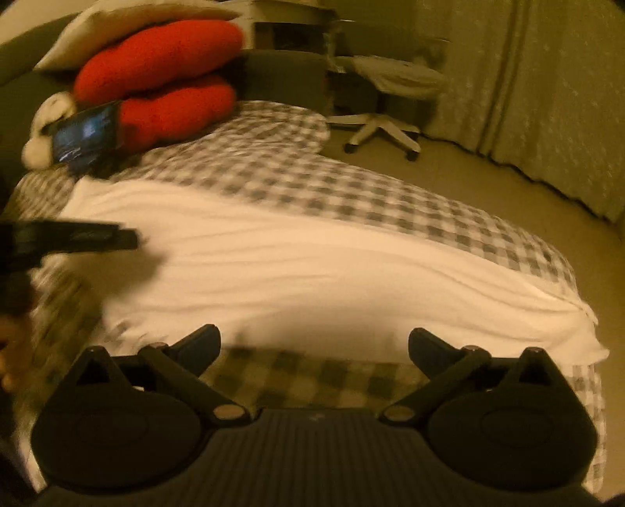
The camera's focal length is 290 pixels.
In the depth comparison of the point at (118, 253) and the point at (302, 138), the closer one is the point at (118, 253).
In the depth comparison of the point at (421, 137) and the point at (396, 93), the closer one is the point at (396, 93).
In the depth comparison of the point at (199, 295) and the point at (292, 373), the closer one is the point at (292, 373).
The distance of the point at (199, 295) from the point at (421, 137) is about 1.658 m.
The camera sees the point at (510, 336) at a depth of 0.194 m.
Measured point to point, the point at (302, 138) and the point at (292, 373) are 0.488 m apart.
